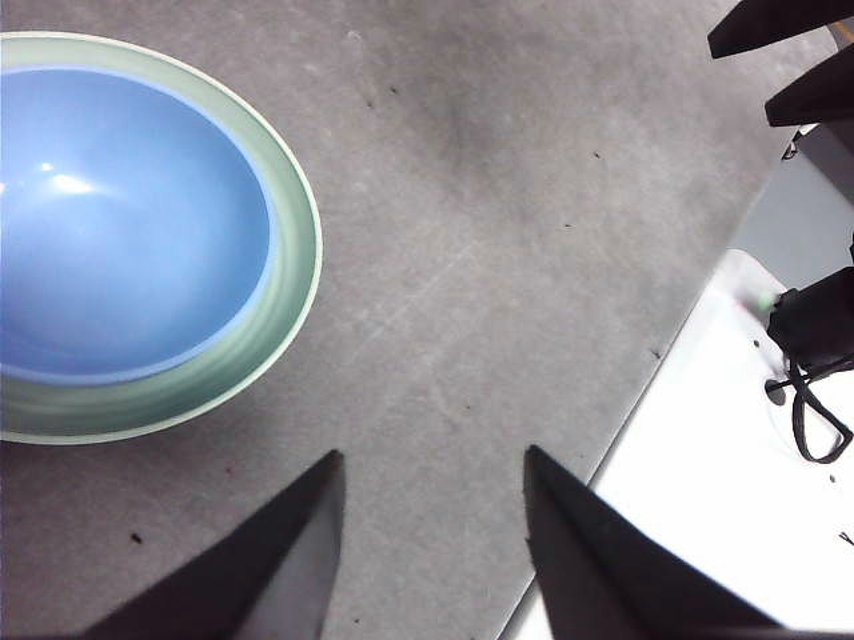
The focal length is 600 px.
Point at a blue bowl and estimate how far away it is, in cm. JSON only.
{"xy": [138, 212], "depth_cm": 28.6}
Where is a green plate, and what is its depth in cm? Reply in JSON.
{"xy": [43, 414], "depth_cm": 21.6}
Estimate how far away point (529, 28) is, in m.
0.494
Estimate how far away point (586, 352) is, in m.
0.388
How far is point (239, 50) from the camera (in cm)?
36.0
